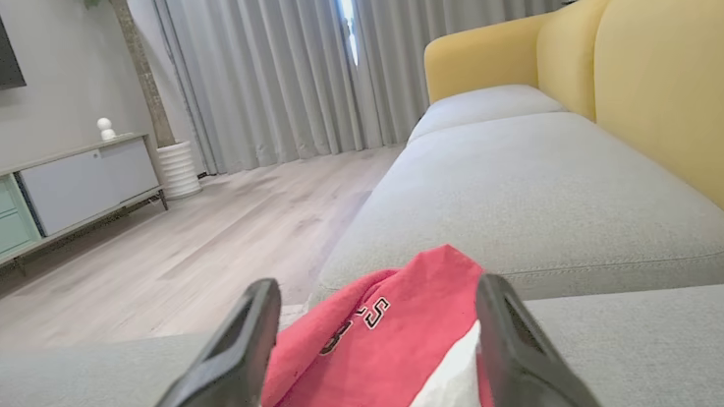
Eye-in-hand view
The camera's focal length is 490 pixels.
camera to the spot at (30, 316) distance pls 175.6 cm
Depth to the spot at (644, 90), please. 99.7 cm
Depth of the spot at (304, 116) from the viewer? 391.5 cm
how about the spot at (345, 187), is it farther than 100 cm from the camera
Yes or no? yes
